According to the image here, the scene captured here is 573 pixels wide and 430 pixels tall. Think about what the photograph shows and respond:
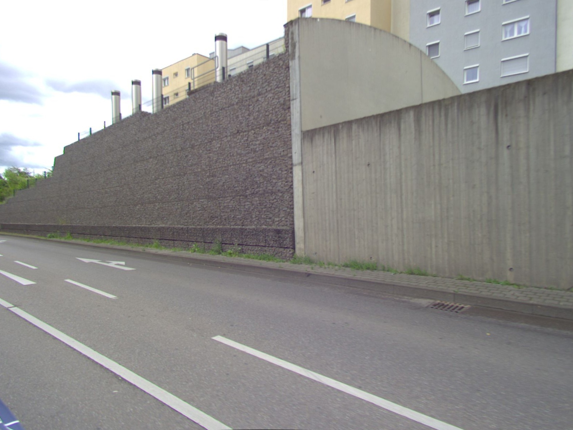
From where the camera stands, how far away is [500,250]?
20.3 feet

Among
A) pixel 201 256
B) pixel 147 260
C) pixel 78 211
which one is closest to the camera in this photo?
pixel 201 256

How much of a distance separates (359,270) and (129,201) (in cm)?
1286

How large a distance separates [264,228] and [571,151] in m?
6.77

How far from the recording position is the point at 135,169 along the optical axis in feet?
53.9

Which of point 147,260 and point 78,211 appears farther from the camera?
point 78,211

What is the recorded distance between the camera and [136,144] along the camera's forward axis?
652 inches

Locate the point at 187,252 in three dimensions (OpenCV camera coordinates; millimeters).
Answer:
(-3508, 1286, 12462)

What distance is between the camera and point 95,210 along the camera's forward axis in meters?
19.5

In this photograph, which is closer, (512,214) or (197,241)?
(512,214)

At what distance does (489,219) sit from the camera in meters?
6.27

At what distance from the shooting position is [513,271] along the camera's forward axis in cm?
610

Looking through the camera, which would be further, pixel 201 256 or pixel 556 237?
pixel 201 256

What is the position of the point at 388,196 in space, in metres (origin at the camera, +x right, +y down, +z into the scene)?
(2.09, -0.38, 7.53)

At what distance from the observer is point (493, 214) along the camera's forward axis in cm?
625

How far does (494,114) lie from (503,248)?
2160 mm

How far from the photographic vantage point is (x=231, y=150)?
37.7ft

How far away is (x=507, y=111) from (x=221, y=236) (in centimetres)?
800

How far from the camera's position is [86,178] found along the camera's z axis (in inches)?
817

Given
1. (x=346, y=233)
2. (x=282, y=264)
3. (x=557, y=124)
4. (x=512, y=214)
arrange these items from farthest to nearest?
(x=282, y=264) > (x=346, y=233) > (x=512, y=214) > (x=557, y=124)

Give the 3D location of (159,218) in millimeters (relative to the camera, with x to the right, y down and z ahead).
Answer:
(-5245, 122, 14476)

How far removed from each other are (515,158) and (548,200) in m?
0.79

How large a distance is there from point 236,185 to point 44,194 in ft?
75.5
